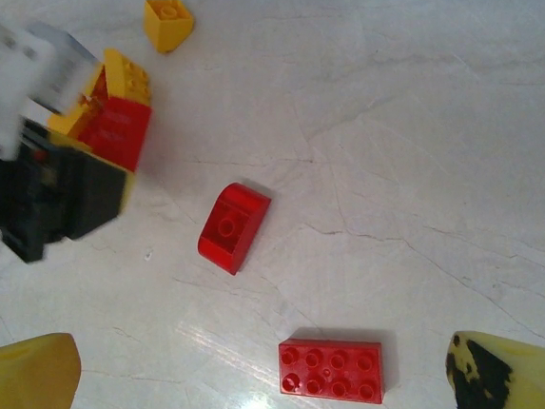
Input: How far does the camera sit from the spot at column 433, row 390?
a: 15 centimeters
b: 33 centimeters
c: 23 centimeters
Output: c
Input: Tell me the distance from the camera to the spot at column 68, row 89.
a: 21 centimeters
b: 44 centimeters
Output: a
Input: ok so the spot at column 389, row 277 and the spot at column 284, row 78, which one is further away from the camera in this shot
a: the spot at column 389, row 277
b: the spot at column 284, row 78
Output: b
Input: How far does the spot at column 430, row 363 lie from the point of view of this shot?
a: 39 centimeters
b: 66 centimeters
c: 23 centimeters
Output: c
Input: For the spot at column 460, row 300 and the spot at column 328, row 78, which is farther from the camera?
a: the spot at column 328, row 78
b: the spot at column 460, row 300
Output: a
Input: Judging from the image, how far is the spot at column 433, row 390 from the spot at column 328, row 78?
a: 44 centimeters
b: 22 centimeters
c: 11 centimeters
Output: b
